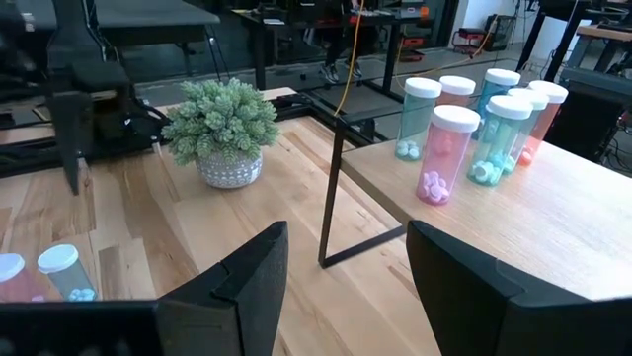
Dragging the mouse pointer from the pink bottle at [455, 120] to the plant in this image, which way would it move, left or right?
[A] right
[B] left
B
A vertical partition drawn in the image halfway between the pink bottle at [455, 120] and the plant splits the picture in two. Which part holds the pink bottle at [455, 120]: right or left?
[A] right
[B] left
A
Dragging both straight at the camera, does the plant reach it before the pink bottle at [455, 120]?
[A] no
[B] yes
A
